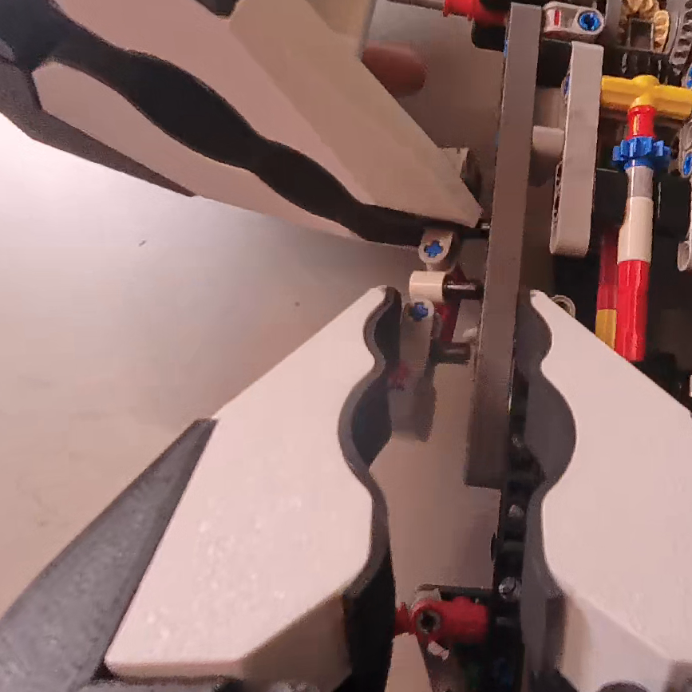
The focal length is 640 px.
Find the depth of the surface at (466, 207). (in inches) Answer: 5.7
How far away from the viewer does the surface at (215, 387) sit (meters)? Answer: 0.217
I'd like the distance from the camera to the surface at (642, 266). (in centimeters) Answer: 14.2
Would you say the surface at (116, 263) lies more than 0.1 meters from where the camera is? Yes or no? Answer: Yes
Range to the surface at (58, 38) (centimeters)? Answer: 16.1
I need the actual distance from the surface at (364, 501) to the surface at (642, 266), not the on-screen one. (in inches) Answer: 3.9
